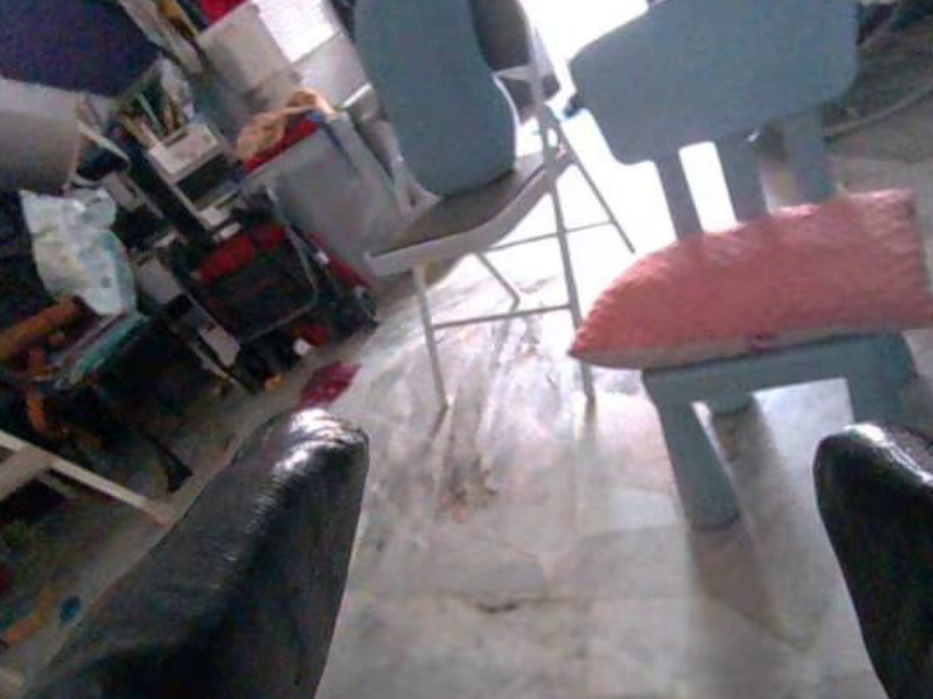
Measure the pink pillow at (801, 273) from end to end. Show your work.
Actual span ~ 39.1 cm
Endpoints: (594, 306), (923, 255)
Apparent span = sqrt((923 - 594)**2 + (306 - 255)**2) = 333 px
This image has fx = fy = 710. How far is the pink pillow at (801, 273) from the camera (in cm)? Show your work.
Depth = focal length * actual span / apparent span = 710 * 39.1 / 333 = 83.4 cm
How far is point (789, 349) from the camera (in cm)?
81.5
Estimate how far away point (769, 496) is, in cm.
103.9
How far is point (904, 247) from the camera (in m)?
0.78
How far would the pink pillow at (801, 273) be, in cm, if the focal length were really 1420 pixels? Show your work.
Depth = focal length * actual span / apparent span = 1420 * 39.1 / 333 = 166.7 cm
